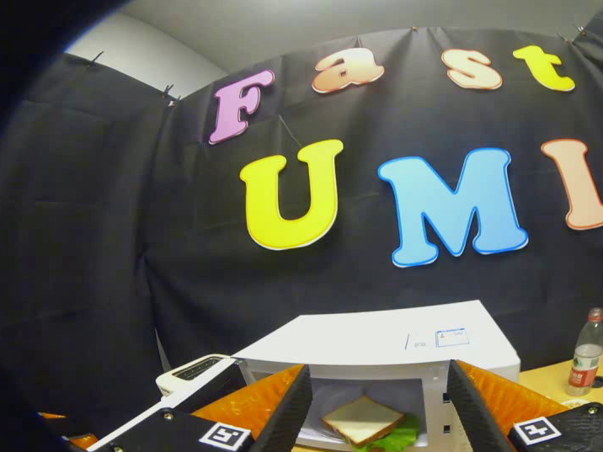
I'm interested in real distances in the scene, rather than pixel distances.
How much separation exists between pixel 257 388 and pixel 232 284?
0.69m

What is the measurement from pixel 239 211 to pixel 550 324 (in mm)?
924

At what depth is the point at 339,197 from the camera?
67.1 cm

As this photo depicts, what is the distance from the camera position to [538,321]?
415mm

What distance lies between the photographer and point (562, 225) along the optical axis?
42.3cm

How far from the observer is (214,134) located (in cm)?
89.7

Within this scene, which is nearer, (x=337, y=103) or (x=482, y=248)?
(x=482, y=248)

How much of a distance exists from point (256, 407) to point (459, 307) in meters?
0.48

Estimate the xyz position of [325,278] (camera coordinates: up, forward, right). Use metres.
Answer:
(-0.147, 0.655, 0.058)

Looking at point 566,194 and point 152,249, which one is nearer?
point 566,194

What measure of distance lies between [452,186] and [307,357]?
0.53 metres

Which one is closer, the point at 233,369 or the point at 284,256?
the point at 233,369

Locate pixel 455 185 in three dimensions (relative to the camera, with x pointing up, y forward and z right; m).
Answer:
(0.120, 0.561, 0.359)

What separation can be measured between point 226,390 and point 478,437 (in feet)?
1.10

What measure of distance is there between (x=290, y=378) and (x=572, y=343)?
747 mm

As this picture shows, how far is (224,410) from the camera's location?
0.295ft

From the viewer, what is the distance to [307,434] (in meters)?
0.34

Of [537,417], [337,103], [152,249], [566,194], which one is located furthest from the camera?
[152,249]

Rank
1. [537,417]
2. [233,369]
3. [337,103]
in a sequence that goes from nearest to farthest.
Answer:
[537,417] → [233,369] → [337,103]

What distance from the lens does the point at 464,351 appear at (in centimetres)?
23.6

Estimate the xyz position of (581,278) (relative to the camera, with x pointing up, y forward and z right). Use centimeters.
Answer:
(-12.7, 37.5, 67.4)

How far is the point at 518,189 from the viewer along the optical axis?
0.49m

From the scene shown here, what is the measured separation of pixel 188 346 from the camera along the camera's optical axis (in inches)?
32.55
